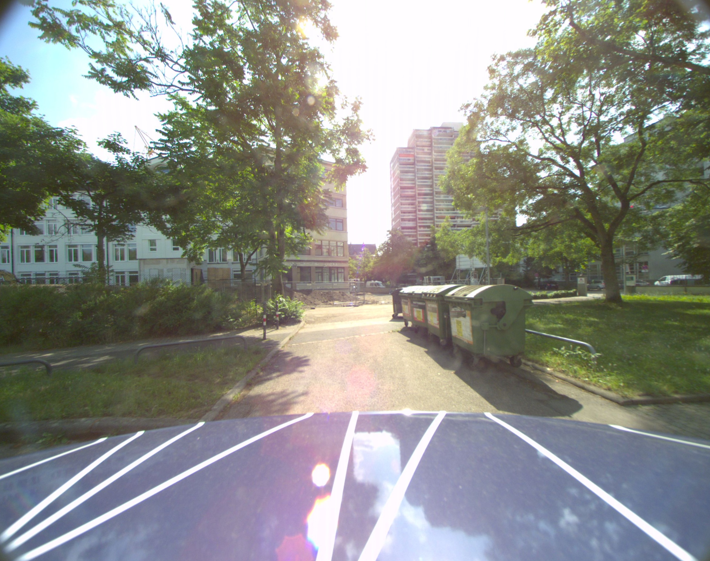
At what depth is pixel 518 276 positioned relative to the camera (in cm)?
5206

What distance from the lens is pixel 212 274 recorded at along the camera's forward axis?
133ft

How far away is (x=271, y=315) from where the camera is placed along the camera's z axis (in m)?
10.2

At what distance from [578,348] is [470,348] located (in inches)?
66.3

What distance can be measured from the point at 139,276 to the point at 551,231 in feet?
168

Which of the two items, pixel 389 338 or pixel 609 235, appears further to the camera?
pixel 609 235

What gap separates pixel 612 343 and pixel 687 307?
10042 millimetres

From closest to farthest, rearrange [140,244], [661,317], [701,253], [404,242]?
[661,317]
[701,253]
[140,244]
[404,242]

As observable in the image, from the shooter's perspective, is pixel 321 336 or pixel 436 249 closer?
pixel 321 336

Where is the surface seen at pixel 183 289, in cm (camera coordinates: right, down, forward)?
(-624, 35, 942)

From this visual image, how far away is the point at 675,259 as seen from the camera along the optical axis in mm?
37293

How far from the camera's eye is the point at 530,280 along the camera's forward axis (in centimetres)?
4969

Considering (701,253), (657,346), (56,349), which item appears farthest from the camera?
(701,253)

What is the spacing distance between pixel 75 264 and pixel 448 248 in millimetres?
53652

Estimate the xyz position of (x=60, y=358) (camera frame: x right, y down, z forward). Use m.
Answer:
(-7.51, 2.00, 6.60)

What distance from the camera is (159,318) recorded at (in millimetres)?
8372

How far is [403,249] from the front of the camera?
50399 millimetres

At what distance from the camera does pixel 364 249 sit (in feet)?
198

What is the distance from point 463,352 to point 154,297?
31.1 ft

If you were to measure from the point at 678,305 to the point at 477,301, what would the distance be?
15.7 m

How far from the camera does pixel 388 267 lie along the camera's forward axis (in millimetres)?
49166

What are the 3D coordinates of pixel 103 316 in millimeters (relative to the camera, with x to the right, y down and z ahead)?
(-7766, 1115, 7979)

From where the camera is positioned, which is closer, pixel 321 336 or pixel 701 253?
pixel 321 336
